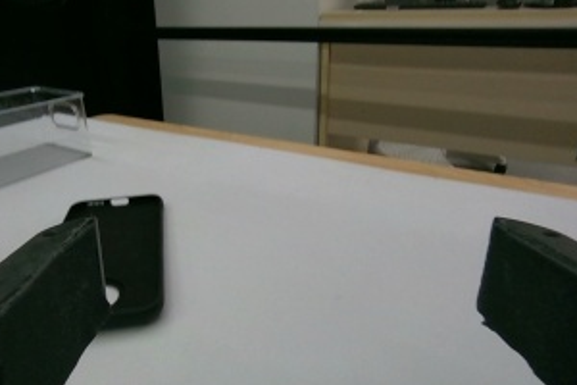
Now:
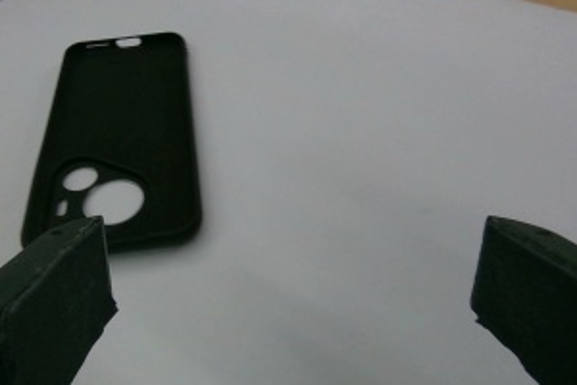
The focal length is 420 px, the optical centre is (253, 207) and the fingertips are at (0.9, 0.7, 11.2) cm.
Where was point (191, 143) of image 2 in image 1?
[161, 259]
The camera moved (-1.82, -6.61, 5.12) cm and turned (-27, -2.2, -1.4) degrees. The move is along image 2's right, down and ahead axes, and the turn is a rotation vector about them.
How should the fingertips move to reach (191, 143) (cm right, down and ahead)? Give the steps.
Same point in image 1: (161, 259)
Lens distortion: small
With the camera's turn undone = (161, 259) rotated by (27, 2.2, 1.4) degrees = (175, 53)
Shift in y = 53 - 143 = -90 px
Pixels from centre = 53 - 207 = -154 px
Depth = (focal length * move down - pixels from centre * move ahead) / shift = (420 * (-6.61) - (-154) * 5.12) / (-90) = (-2776.2 - (-788.48)) / (-90) = -1987.72 / (-90) = 22.1 cm
Right of the camera = (x - centre x) * depth / focal length = (191 - 253) * 22.1 / 420 = -3.3 cm
Down from the camera = (y - centre y) * depth / focal length = (143 - 207) * 22.1 / 420 = -3.4 cm
From the fingertips = (right, down, depth) - fingertips = (-3.3, -3.4, 22.1) - (0.9, 0.7, 11.2) = (-4.2, -4.1, 10.9) cm
Between the fingers? no
